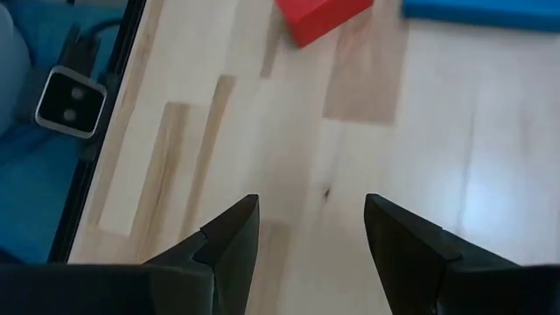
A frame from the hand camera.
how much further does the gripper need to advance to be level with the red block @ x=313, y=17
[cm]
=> About 10.7 cm.
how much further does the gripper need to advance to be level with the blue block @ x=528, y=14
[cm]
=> About 7.8 cm.
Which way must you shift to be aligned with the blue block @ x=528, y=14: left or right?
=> Right, as far as I can tell.
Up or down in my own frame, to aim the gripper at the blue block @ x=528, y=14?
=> It's up.
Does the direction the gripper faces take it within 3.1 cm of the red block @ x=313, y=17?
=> No.
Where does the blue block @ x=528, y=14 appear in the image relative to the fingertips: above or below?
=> The blue block @ x=528, y=14 appears above the fingertips in the image.
